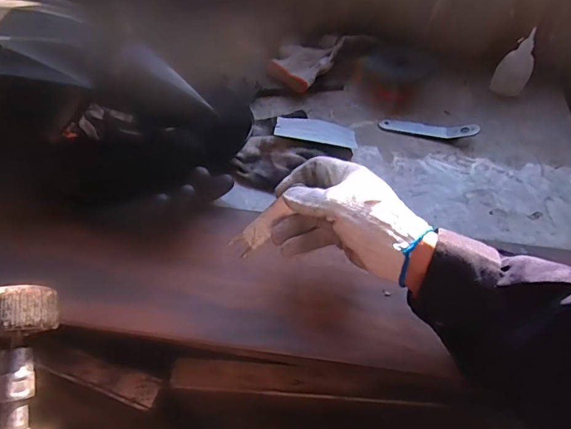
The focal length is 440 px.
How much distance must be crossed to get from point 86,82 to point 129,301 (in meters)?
0.212

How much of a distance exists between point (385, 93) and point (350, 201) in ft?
1.017

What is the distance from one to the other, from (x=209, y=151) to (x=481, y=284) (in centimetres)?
31.6

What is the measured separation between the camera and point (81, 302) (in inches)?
16.16

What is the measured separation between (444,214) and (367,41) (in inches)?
10.89

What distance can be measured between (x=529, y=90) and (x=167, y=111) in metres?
0.520

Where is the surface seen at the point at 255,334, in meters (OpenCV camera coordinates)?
(-0.027, 0.111, 0.403)

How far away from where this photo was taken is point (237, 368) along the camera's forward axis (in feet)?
1.433

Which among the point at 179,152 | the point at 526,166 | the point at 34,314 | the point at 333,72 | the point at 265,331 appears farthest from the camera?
the point at 333,72

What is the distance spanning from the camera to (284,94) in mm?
610

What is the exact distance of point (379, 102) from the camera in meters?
0.590

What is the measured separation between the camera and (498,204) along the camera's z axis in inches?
19.55

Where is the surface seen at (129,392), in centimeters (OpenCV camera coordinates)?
(-15.1, 17.2, 42.2)

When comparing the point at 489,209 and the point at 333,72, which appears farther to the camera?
the point at 333,72

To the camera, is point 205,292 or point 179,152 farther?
point 179,152

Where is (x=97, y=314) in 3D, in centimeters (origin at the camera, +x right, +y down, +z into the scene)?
(-17.5, 9.3, 40.5)

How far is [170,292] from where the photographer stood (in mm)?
422

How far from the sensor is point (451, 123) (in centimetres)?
57.4

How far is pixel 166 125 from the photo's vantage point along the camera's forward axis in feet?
1.546

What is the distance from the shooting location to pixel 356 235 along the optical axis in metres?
0.337

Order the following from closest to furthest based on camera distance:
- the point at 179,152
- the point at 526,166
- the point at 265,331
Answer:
the point at 265,331 < the point at 179,152 < the point at 526,166

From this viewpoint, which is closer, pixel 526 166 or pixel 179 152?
pixel 179 152

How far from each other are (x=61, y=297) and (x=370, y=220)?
299 mm
